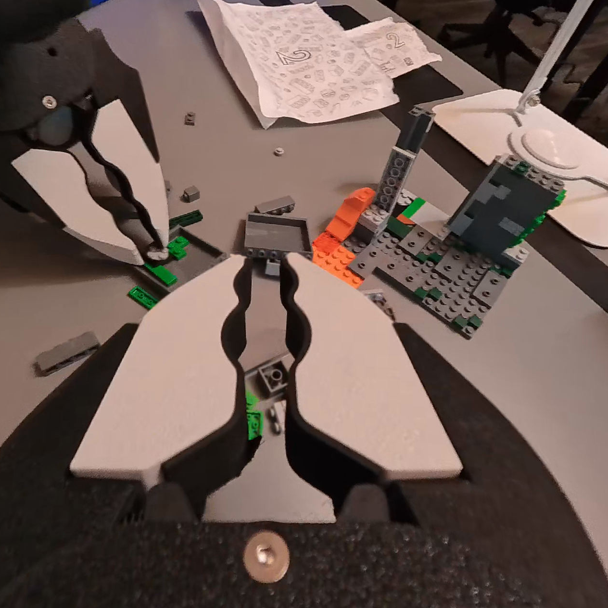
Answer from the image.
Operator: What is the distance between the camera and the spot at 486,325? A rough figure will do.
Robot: 29 cm from the camera.
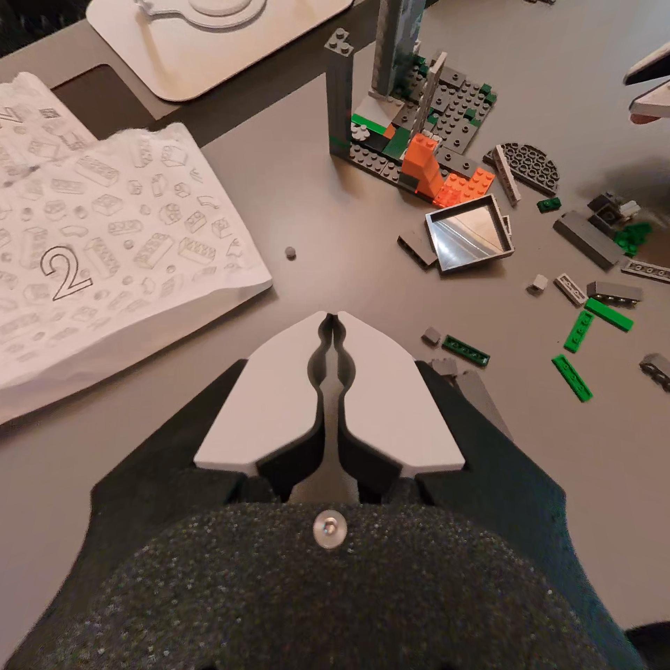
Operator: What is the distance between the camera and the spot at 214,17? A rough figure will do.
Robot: 26 cm from the camera.
